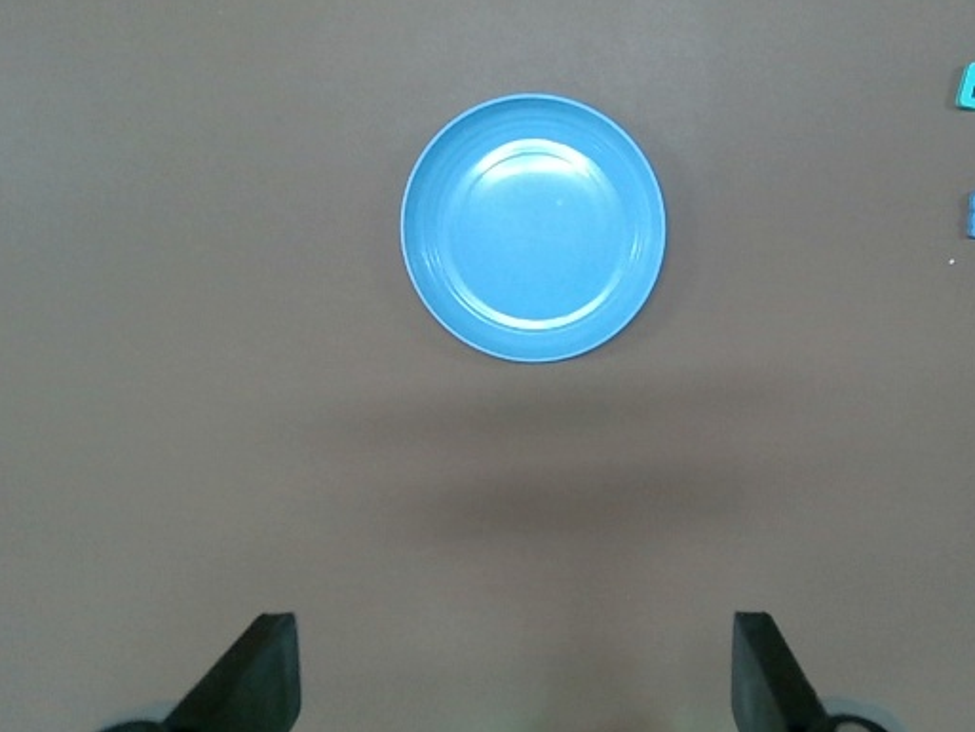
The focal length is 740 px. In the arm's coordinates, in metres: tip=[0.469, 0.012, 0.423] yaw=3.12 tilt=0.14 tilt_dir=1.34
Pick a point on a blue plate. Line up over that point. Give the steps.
Blue plate: at (531, 204)
Spot straight below the gripper: (566, 308)
Gap right in the picture: about -0.026 m
Gap up in the picture: about 0.080 m
Picture right, in the arm's axes = (cos(yaw), sin(yaw)) = (cos(3.12), sin(3.12)) = (-1.000, 0.022)
Picture up, in the arm's axes = (-sin(yaw), cos(yaw)) = (-0.022, -1.000)
Move = gap right * picture right + gap up * picture up = -0.026 * (-1.000, 0.022) + 0.080 * (-0.022, -1.000) = (0.024, -0.081) m
New position = tip + move = (0.469, 0.012) + (0.024, -0.081) = (0.493, -0.069) m
Distance to move = sqrt(0.024^2 + (-0.081)^2) = 0.084 m
Lined up already (within 0.02 m)? 0.084 >= 0.02, so no
